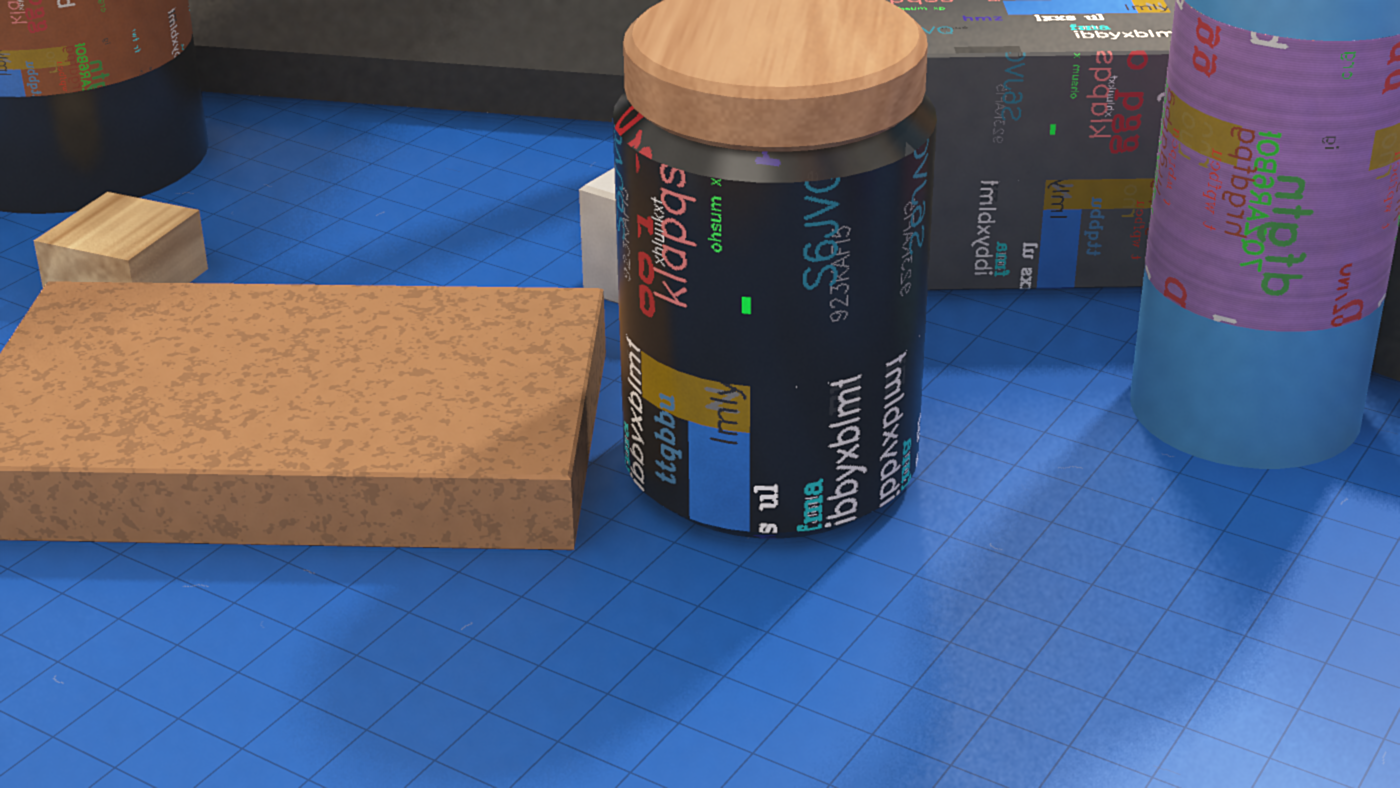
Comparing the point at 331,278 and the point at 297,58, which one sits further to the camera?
the point at 297,58

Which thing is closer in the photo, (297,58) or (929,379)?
(929,379)

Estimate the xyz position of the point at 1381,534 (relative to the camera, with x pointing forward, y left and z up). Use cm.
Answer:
(50.0, -16.5, -3.4)

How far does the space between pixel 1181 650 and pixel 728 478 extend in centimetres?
11.0

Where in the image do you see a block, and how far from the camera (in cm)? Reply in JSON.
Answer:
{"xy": [124, 243], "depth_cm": 59.4}

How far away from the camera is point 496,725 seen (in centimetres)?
44.2

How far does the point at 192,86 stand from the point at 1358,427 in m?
0.381

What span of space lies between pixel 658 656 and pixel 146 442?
0.138m

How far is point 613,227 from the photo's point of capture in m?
0.588

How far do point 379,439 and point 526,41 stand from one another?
0.862 ft

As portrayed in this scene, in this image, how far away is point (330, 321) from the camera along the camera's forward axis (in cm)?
55.0

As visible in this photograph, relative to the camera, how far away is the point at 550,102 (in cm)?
70.9

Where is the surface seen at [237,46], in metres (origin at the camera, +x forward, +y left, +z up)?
(0.723, 0.162, 0.121)

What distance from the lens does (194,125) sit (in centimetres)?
68.0

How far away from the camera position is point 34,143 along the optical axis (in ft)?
2.111

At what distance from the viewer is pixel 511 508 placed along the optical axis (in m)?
0.490

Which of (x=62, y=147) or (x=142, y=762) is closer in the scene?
(x=142, y=762)

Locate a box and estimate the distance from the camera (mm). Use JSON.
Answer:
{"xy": [300, 415], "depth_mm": 510}

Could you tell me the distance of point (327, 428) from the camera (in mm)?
504
